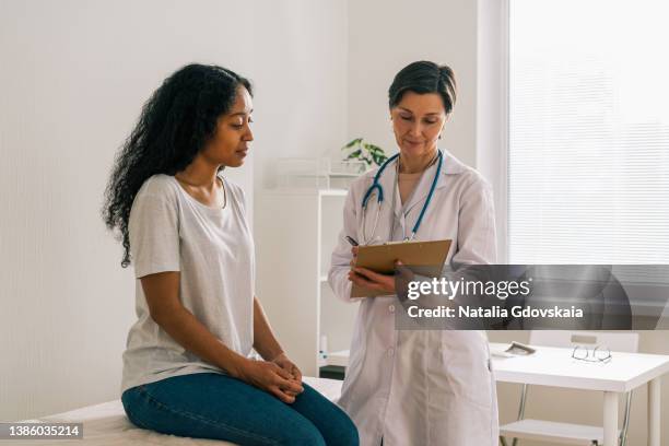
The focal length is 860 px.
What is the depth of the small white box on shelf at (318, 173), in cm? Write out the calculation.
Edge pixels: (270, 171), (364, 171)
Real span ≈ 38.5 cm
Span in pixels = 364 - 270 = 94 px
Depth = focal length · real span / span in pixels = 860 · 38.5 / 94 = 352.2 cm
